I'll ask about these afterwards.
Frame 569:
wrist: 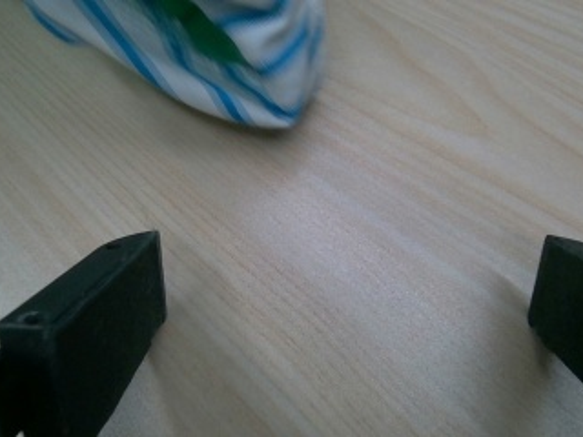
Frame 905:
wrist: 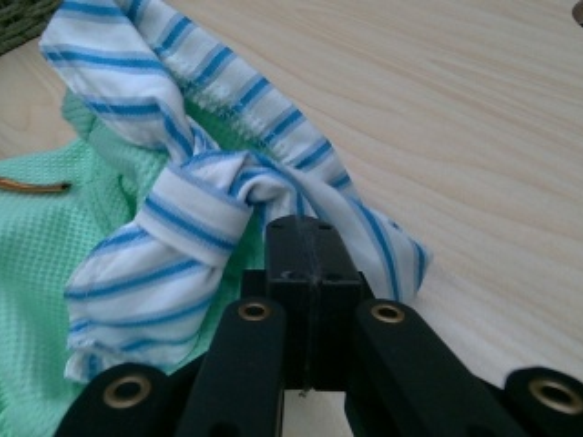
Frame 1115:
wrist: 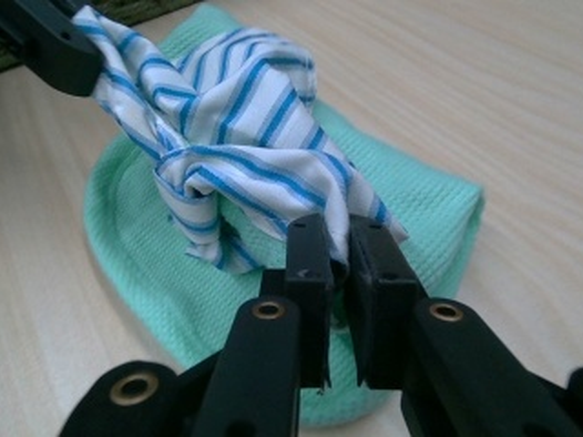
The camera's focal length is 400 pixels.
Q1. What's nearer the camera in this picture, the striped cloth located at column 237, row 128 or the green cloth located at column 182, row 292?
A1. the striped cloth

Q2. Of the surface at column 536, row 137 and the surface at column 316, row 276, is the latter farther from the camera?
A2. no

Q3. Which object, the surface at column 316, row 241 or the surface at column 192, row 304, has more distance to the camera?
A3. the surface at column 192, row 304

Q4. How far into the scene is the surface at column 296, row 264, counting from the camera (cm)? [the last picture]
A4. 7.8 cm

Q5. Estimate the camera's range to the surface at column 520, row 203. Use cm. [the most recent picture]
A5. 16.6 cm

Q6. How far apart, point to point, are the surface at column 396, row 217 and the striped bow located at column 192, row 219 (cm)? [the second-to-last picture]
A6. 9.7 cm

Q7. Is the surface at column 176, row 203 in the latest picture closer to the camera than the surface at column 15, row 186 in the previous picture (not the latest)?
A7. yes

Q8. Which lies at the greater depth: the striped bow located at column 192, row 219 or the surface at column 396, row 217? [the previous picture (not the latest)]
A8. the surface at column 396, row 217

